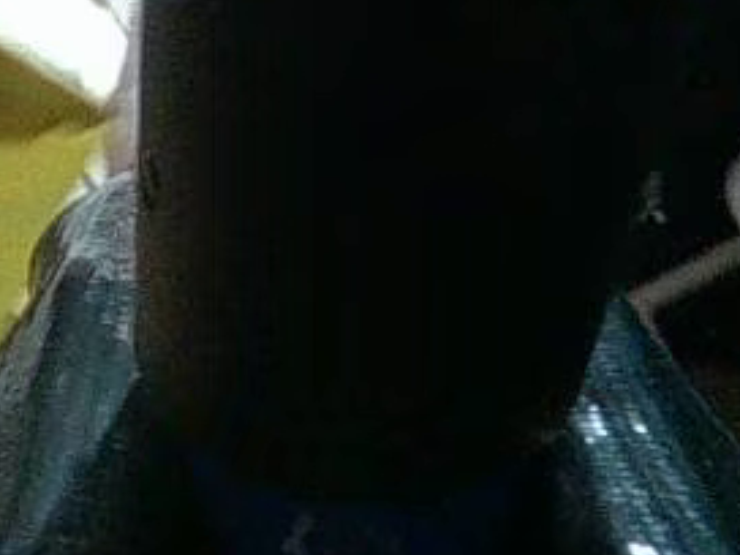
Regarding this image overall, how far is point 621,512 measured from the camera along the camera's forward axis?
0.205 ft

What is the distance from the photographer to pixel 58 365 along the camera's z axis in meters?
0.064

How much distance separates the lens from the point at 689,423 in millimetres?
68

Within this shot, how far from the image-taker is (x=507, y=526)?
0.219ft

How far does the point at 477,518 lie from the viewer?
0.215ft

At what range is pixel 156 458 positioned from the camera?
6.1 cm

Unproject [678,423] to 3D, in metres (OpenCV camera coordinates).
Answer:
(0.017, 0.008, 0.068)

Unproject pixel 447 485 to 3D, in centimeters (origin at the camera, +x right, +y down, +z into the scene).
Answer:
(0.4, 1.1, 6.3)

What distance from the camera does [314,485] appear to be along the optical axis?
0.062 metres

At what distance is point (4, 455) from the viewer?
0.060 metres

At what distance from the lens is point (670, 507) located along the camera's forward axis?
0.063 metres
